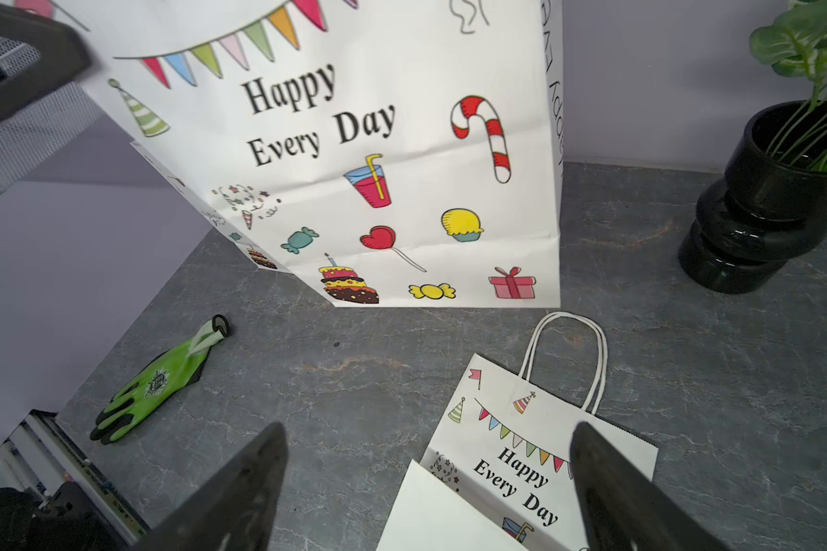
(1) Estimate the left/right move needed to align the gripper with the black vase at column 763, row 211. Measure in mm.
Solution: 311 mm to the right.
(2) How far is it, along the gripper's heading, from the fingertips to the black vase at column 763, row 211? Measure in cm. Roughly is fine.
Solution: 23 cm.
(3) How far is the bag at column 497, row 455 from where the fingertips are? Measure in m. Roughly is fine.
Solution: 0.32 m.
